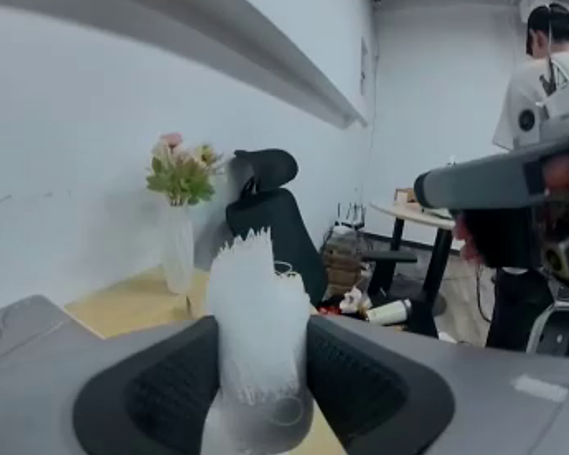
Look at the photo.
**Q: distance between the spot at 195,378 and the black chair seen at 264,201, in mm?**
944

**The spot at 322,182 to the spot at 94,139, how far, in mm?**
1855

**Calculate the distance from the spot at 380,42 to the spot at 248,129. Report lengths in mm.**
3515

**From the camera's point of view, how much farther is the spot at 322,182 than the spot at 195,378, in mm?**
2040

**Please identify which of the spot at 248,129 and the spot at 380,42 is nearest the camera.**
spot at 248,129

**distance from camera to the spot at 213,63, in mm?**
706

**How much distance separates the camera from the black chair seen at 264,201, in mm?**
1010

